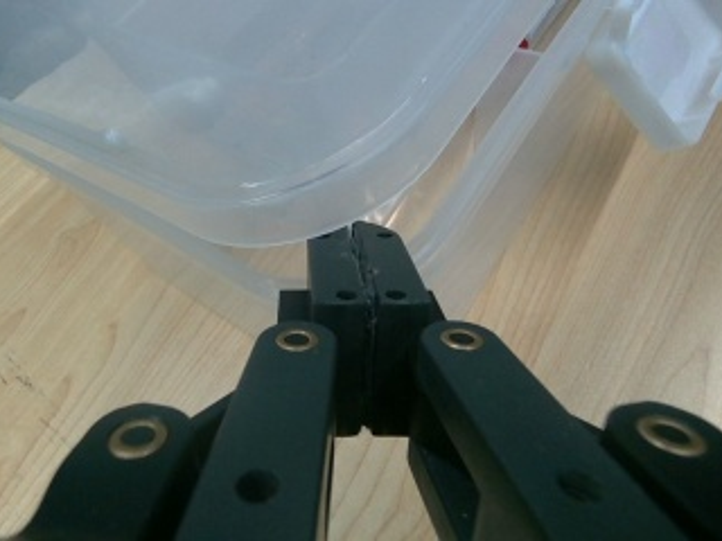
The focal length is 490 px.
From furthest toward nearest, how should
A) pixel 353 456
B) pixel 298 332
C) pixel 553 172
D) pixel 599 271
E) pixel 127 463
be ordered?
pixel 553 172
pixel 599 271
pixel 353 456
pixel 298 332
pixel 127 463

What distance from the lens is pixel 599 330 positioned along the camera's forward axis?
202 millimetres

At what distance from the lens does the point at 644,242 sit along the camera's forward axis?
21.8 centimetres

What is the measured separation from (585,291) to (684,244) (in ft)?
0.151

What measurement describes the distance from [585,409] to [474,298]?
0.059 metres

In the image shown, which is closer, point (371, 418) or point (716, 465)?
point (716, 465)

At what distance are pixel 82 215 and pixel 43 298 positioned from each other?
0.057 meters

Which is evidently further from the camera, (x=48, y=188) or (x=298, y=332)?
(x=48, y=188)

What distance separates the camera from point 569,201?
0.768 ft

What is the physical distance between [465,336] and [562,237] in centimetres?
16.3

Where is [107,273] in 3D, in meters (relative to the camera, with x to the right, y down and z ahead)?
(-0.138, 0.002, 0.254)

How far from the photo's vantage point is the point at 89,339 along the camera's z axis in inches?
9.23

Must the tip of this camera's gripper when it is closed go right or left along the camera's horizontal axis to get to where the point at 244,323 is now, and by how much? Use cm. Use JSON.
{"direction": "left", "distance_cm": 5.3}

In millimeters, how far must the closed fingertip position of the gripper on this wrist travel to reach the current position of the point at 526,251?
135

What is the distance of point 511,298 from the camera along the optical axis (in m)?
0.214

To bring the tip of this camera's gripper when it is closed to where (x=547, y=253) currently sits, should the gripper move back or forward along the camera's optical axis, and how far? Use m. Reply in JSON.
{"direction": "forward", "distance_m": 0.110}

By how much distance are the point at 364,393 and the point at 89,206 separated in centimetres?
26.1

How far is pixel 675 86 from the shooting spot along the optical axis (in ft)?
0.601

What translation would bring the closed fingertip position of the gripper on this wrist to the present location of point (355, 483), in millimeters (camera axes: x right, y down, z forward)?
(-1, 78, 72)

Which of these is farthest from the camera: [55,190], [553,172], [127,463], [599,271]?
[55,190]

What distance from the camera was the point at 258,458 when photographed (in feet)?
0.176

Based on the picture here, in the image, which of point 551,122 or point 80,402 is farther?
point 551,122

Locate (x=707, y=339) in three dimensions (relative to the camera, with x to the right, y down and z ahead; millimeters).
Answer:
(128, 26, 195)

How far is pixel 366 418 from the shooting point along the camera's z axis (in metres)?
0.092

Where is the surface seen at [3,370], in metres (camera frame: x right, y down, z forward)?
(-0.183, 0.051, 0.232)

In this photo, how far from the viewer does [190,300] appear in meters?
0.238

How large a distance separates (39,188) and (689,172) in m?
0.361
